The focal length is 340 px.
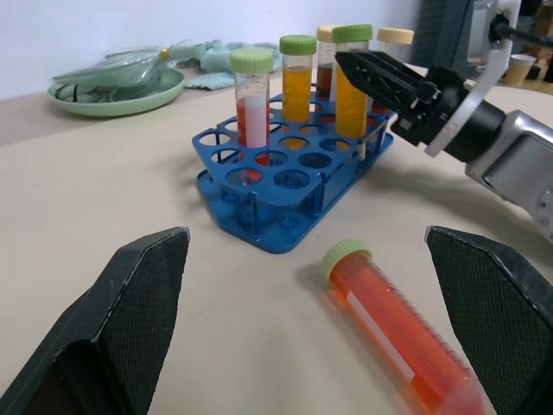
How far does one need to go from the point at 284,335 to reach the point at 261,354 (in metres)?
0.02

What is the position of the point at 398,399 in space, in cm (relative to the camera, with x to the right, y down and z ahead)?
(6.0, 9.5, 16.7)

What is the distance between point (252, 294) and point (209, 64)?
1.663 ft

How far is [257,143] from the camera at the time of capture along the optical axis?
0.29m

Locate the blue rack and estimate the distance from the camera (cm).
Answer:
(285, 186), 26.0 cm

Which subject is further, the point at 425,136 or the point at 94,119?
the point at 94,119

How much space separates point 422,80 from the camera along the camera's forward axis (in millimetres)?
262

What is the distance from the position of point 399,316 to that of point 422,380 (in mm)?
33

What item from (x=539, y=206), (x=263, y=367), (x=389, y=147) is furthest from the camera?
(x=389, y=147)

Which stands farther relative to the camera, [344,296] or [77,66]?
[77,66]

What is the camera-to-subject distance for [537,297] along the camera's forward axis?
6.2 centimetres

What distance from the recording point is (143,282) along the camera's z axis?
0.233ft

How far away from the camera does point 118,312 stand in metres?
0.06

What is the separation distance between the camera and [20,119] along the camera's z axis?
0.46m

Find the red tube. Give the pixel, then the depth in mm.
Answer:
(394,325), 179 mm

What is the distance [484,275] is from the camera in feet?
0.24

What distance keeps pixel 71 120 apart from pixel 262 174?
0.34 metres

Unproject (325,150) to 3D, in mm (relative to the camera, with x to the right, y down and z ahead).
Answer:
(40, -48, 288)

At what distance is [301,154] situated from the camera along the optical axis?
28.3 cm
